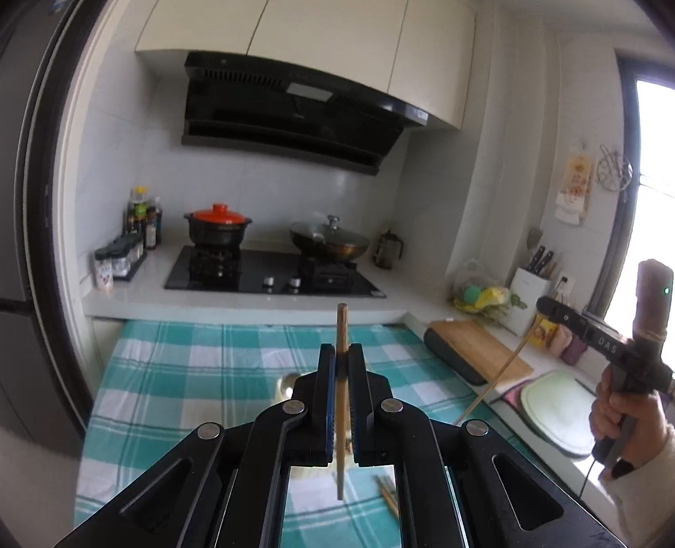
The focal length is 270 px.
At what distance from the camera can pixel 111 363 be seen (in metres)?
0.43

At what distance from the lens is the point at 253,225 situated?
1.20m

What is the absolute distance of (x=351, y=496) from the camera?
0.33 m

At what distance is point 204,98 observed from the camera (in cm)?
75.6

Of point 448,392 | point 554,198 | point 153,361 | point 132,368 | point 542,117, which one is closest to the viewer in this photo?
point 132,368

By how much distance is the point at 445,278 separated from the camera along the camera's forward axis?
1.07m

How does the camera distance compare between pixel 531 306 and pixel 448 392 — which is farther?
pixel 531 306

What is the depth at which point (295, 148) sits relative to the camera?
1058 mm

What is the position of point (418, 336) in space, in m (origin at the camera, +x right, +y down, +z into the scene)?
(0.265, 0.205, 0.862)

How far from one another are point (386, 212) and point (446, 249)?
0.46 m

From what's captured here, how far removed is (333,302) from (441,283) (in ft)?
1.61

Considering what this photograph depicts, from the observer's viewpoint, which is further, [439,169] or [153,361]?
[439,169]

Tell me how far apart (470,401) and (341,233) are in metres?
0.72

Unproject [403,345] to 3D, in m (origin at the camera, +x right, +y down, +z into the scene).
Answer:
(0.204, 0.220, 0.810)

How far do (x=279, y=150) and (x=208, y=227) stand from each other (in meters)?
0.46

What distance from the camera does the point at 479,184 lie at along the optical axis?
96.6cm

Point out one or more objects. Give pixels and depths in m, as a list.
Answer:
- teal checked cloth (198, 374): 0.505 m

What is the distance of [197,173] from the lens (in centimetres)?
101.7
